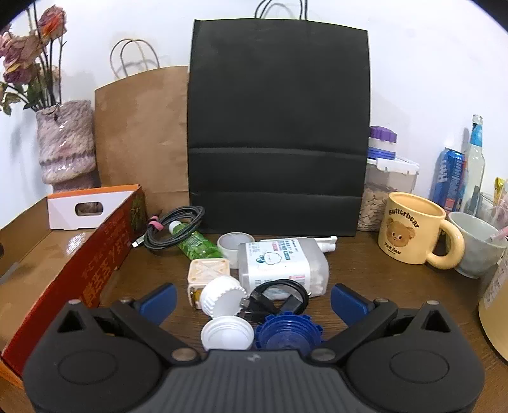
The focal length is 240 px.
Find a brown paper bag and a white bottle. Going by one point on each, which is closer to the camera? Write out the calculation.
Brown paper bag: at (143, 133), depth ≈ 34.8 cm
White bottle: at (283, 265), depth ≈ 21.7 cm
Depths: 21.7 < 34.8
Closer to the camera: white bottle
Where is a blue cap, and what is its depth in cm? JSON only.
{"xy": [287, 334], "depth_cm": 17.3}
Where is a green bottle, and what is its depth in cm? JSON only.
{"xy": [195, 243], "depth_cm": 27.4}
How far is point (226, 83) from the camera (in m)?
0.277
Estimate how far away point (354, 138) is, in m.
0.301
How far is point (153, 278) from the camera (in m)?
0.260
